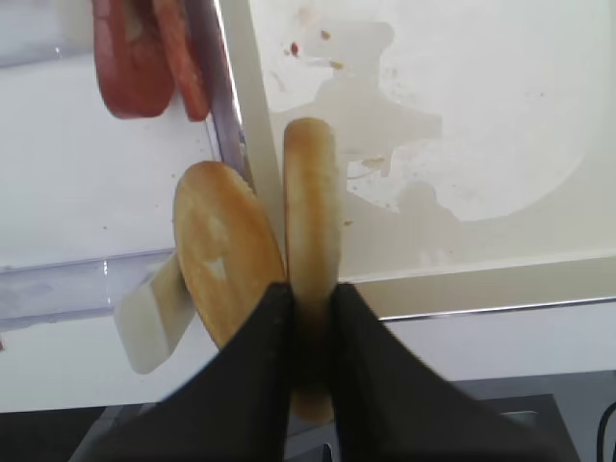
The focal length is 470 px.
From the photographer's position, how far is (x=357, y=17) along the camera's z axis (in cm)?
21.0

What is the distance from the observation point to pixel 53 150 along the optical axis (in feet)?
0.80

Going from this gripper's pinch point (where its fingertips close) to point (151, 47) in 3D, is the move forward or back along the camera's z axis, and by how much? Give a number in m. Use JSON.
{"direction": "forward", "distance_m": 0.060}

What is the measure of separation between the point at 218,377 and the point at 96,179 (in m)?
0.20

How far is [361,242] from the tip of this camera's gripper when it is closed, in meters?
0.13

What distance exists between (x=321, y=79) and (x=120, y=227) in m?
0.13

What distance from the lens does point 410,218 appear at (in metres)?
0.24

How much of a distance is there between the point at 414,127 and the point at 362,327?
0.496ft

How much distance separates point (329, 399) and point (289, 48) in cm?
15.9

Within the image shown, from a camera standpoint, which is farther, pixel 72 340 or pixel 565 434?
pixel 565 434

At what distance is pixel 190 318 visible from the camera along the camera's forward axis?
0.25 metres

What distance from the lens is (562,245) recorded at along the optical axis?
239mm

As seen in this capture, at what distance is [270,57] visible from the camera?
0.719ft

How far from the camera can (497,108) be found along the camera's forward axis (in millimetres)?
218

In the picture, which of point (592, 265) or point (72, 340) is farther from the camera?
point (72, 340)

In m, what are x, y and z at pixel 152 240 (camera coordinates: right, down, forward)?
(-0.085, 0.017, 0.258)

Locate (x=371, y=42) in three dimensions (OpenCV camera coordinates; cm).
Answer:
(2.8, -7.5, 21.3)

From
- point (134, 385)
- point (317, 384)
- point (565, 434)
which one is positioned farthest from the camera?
point (565, 434)

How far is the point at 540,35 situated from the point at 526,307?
124 millimetres

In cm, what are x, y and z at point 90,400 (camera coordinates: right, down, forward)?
(-13.7, 12.1, 30.0)

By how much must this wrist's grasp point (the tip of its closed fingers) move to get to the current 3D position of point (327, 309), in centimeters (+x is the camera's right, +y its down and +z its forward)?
(0.3, -0.5, -1.3)

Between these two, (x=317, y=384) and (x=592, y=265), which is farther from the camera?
(x=592, y=265)

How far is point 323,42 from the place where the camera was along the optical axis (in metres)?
0.21

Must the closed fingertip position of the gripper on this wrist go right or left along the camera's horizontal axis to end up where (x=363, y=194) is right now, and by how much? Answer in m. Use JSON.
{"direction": "right", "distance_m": 0.026}

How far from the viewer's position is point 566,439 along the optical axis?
42.2 cm

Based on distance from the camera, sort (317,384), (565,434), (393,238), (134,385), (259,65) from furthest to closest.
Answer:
(565,434) → (134,385) → (393,238) → (259,65) → (317,384)

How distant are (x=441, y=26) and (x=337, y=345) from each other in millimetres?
162
